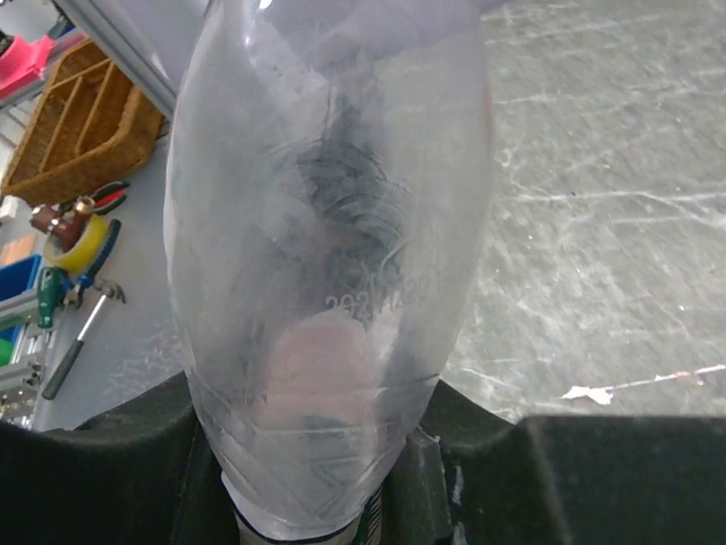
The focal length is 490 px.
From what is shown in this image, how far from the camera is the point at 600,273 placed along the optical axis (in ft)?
1.405

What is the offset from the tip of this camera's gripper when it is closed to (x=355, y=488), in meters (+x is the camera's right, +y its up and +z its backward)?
(0.013, -0.019, 0.064)

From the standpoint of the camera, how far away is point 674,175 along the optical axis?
446 millimetres

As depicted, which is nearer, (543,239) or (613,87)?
(543,239)

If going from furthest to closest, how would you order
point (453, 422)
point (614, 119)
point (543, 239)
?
point (614, 119)
point (543, 239)
point (453, 422)

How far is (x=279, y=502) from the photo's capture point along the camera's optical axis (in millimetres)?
83

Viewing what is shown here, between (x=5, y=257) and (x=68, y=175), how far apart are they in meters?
2.059

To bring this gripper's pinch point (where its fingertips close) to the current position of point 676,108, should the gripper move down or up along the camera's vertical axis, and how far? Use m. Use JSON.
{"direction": "up", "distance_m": 0.173}

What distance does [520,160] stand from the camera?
0.516 m

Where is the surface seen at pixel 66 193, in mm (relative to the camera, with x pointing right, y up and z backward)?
(-500, 133, -797)

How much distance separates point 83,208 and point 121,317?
0.185 meters

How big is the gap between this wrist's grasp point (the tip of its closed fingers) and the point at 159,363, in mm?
477

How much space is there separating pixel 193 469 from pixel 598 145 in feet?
1.675

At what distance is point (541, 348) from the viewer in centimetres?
41.5

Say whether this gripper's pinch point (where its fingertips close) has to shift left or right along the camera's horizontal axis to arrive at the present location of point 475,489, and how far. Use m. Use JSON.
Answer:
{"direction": "right", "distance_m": 0.025}

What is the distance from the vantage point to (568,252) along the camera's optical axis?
0.448 metres

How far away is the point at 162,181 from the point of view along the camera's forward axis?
0.737 metres

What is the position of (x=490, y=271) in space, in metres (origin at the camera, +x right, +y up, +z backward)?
(0.118, 0.001, -0.467)

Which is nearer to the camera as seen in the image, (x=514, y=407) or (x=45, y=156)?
(x=514, y=407)

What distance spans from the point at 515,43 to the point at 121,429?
647mm

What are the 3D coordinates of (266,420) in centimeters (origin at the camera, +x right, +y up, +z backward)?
(-1.6, -2.4, -7.9)

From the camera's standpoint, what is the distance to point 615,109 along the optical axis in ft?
1.646

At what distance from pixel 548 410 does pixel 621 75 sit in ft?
1.174

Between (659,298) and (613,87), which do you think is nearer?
(659,298)

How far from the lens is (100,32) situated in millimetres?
566

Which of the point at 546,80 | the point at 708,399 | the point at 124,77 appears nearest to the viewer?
the point at 708,399

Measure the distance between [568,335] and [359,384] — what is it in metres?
0.374
